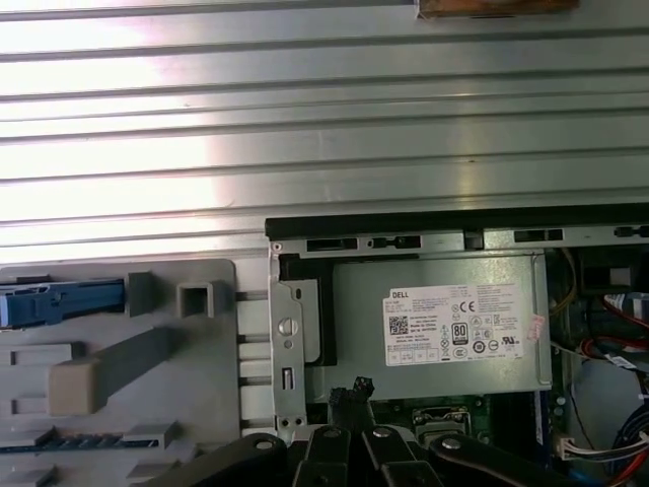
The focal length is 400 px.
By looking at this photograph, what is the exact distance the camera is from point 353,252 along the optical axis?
211 mm

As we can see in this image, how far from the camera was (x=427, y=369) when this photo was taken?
220mm

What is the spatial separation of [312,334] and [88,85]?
34.2 centimetres

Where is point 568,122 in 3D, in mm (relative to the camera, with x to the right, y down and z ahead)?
(238, -123, 387)

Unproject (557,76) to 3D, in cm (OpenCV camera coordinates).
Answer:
(22.8, -16.8, 38.9)

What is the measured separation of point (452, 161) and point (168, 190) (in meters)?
0.272

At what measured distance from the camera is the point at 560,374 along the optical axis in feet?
1.196

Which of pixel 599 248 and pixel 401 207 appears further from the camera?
pixel 401 207

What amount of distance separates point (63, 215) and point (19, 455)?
21.0cm

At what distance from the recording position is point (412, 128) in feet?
1.261

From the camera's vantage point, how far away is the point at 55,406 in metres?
0.227

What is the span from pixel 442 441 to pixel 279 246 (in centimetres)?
12.8

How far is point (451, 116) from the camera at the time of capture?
385 millimetres

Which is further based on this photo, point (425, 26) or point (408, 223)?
point (425, 26)

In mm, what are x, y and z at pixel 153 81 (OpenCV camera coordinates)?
(-163, -159, 380)

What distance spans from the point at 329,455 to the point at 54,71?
439mm

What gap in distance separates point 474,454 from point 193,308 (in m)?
0.286

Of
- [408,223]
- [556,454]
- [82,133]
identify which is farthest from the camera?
[82,133]

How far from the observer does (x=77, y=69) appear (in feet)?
1.243

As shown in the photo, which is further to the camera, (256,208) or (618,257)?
(256,208)

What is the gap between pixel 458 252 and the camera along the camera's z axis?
22.1cm

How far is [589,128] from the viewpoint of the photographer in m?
0.387

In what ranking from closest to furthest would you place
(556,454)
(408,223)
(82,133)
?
1. (408,223)
2. (556,454)
3. (82,133)
